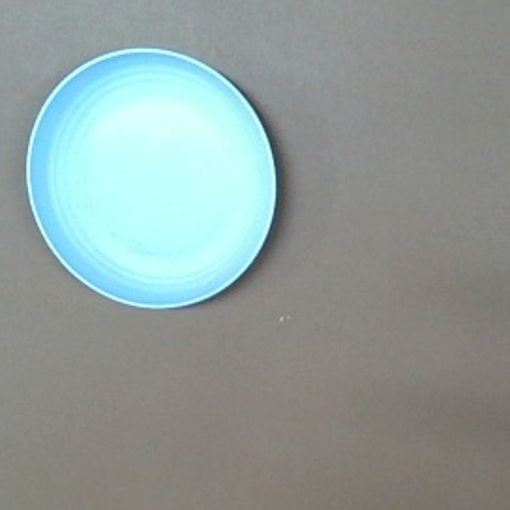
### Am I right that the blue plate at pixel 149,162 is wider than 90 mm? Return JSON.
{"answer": true}

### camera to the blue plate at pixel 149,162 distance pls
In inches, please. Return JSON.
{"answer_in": 22.9}

